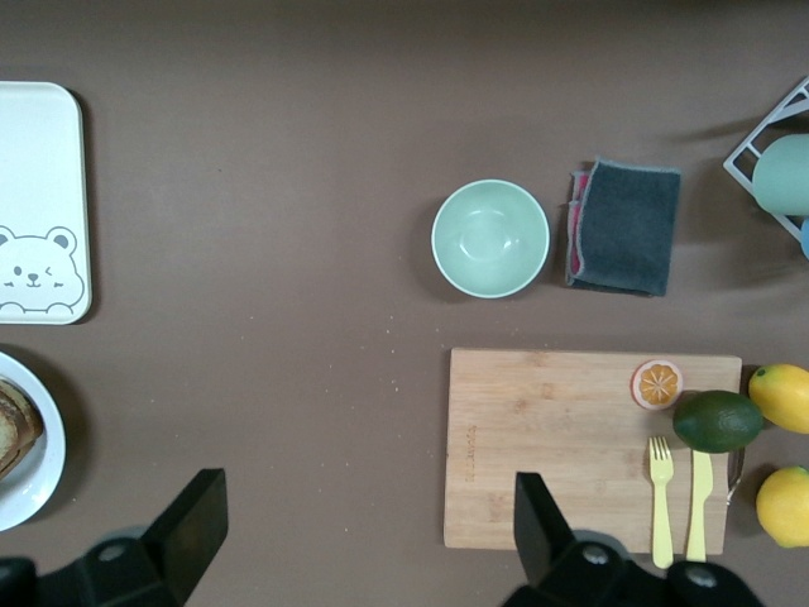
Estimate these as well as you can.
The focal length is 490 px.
In the real world, how wide is the green bowl at (489,228)?
[A] 10in
[B] 5in
=> [B] 5in
Tell me how far it is between the wooden cutting board at (558,416) and the green bowl at (489,228).
[A] 9in
[B] 6in
=> [A] 9in
